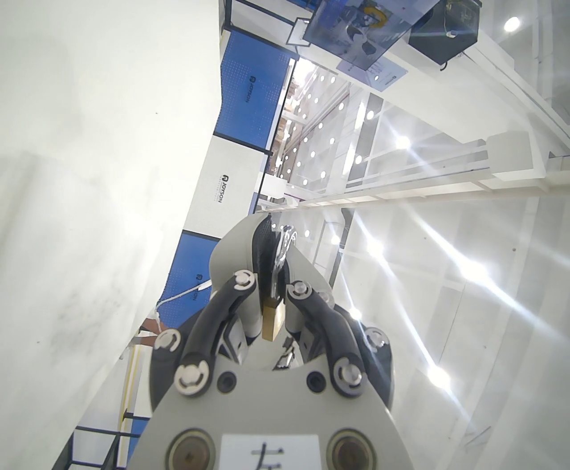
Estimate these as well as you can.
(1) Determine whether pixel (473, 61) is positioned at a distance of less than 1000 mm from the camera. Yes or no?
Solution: No.
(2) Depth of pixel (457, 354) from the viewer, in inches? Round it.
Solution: 171 in.
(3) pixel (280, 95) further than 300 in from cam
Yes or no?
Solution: No.
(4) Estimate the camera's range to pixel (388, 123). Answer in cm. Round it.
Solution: 646 cm.
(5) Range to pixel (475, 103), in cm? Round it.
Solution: 275 cm.
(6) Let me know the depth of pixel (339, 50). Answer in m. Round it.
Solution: 2.15 m.
